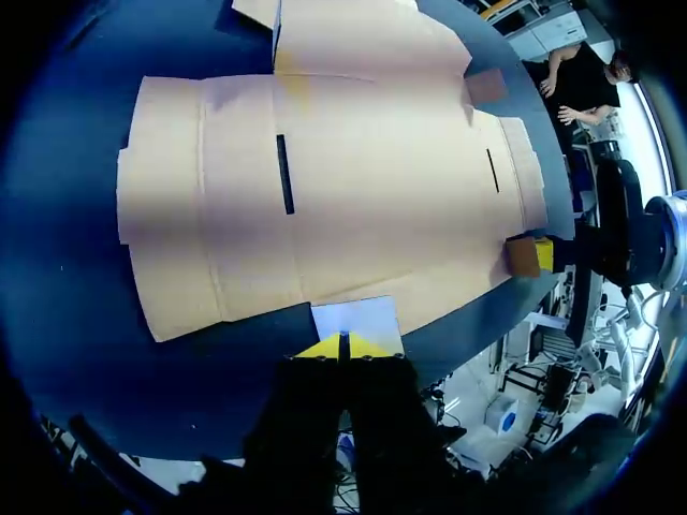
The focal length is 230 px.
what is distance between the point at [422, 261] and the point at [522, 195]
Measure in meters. approximately 0.171 m
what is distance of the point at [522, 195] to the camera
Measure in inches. approximately 7.5 in
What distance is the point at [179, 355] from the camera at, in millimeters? approximately 88 mm
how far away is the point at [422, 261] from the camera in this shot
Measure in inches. approximately 5.5 in
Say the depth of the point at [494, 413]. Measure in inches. approximately 55.0 in
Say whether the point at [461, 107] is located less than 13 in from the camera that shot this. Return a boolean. true
